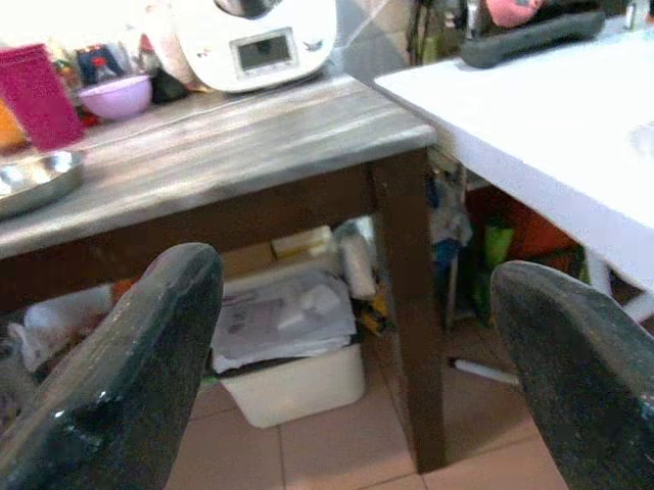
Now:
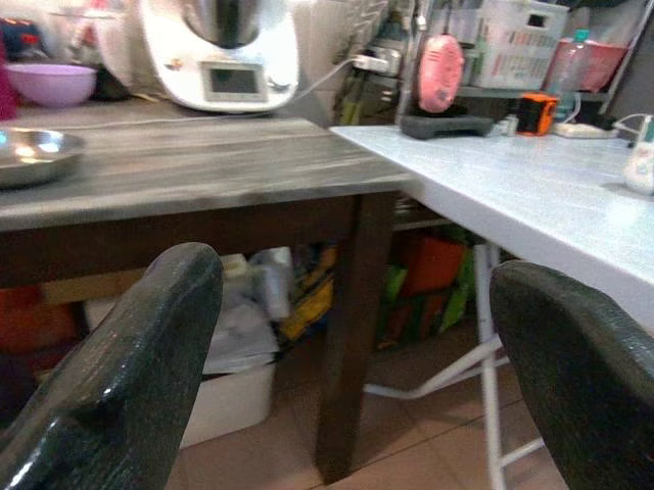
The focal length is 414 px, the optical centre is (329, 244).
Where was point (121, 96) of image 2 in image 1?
[179, 94]
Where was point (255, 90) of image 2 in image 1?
[289, 56]
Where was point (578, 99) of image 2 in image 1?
out of view
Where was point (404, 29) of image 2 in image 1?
out of view
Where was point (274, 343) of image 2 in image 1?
[352, 324]
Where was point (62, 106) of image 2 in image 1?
[128, 117]
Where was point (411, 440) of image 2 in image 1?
[526, 432]
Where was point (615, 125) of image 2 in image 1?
out of view
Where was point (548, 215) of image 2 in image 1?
[609, 158]
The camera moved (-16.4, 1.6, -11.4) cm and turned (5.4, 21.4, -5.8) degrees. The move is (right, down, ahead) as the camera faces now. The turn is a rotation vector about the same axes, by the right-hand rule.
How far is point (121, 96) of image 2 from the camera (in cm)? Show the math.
Match in image 1: (179, 94)
Lens distortion: small
With the camera's turn undone = (179, 94) rotated by (-5.4, -21.4, 5.8) degrees = (-5, 82)
Disparity in x = -5 − 121 = -126 px
Pixels from centre = -5 − 329 = -334 px
Depth = (focal length × move right − pixels from centre × move ahead) ÷ disparity = (414 × (-16.4) − (-334) × (-11.4)) ÷ (-126) = (-6789.6 − 3807.6) ÷ (-126) = -10597.2 ÷ (-126) = 84.1 cm
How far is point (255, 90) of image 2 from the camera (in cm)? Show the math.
Match in image 1: (289, 56)
Lens distortion: small
With the camera's turn undone = (289, 56) rotated by (-5.4, -21.4, 5.8) degrees = (144, 74)
Disparity in x = 144 − 255 = -111 px
Pixels from centre = 144 − 329 = -185 px
Depth = (focal length × move right − pixels from centre × move ahead) ÷ disparity = (414 × (-16.4) − (-185) × (-11.4)) ÷ (-111) = (-6789.6 − 2109) ÷ (-111) = -8898.6 ÷ (-111) = 80.2 cm
